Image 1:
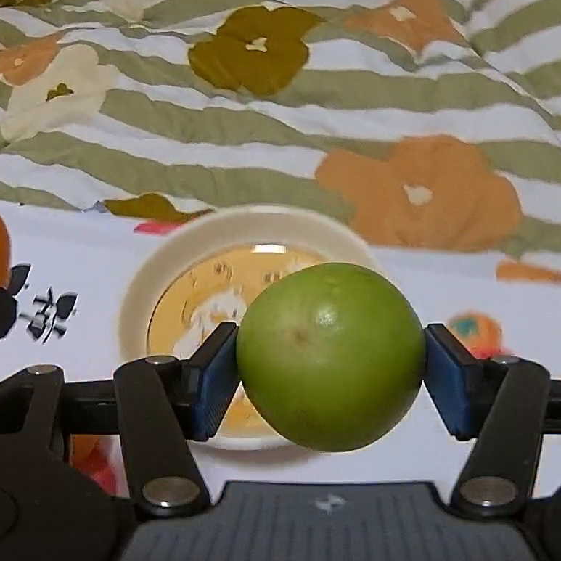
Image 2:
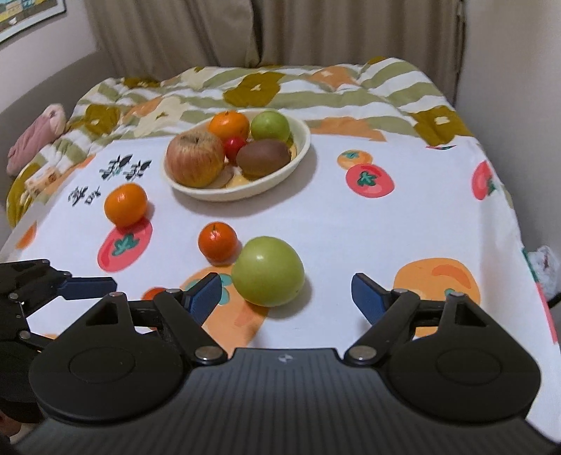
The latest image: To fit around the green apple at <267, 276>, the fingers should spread 5 centimeters.
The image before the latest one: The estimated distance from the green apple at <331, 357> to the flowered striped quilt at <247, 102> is 85 centimeters.
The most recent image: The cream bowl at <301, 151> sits 29 centimeters from the camera.
